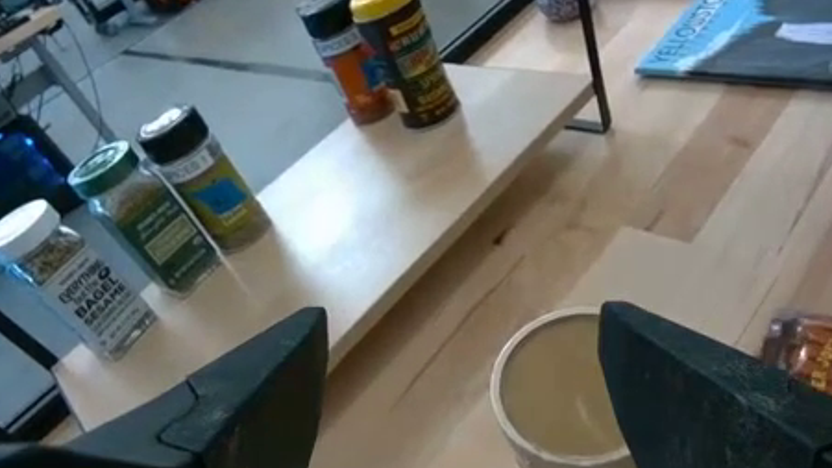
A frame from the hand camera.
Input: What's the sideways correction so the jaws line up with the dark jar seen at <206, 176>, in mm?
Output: It comes to 145 mm to the left.
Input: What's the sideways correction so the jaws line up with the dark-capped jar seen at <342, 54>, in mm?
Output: It comes to 59 mm to the left.
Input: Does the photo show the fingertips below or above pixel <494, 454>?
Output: The fingertips appear above pixel <494, 454> in the photo.
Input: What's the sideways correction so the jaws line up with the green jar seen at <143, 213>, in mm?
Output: It comes to 182 mm to the left.
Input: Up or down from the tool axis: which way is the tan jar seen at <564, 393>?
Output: For pointing at the tan jar seen at <564, 393>, the required vertical shift in the end effector's frame is down.
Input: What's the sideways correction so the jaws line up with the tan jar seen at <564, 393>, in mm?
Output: It comes to 44 mm to the right.
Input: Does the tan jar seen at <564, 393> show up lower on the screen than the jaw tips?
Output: Yes.
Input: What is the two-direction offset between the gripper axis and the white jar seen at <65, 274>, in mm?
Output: It's 220 mm to the left and 98 mm down in the gripper's frame.
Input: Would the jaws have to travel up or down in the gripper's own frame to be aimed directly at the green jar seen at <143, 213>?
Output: In the gripper's frame, the vertical direction toward the green jar seen at <143, 213> is down.
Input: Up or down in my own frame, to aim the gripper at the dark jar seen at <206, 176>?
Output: In the gripper's own frame, pointing straight at the dark jar seen at <206, 176> requires the gripper to move down.
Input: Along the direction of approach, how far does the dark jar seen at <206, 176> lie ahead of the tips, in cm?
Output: About 29.9 cm, forward only.
